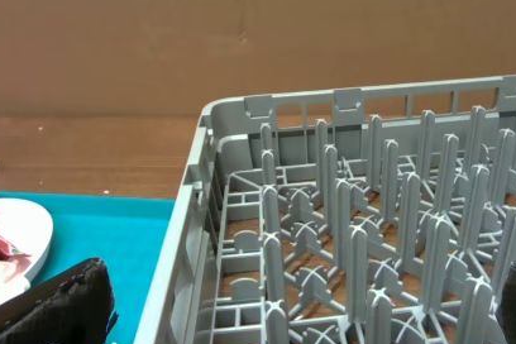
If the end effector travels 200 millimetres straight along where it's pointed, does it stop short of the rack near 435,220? No
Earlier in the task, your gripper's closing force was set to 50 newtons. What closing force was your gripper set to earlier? It was set to 50 newtons.
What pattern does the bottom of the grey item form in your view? It forms an open grid with gaps that show the brown surface underneath.
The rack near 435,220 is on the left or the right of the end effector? right
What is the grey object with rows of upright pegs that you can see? It looks like a dish rack for holding plates in a dishwasher.
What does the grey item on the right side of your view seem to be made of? It seems to be made of molded plastic.
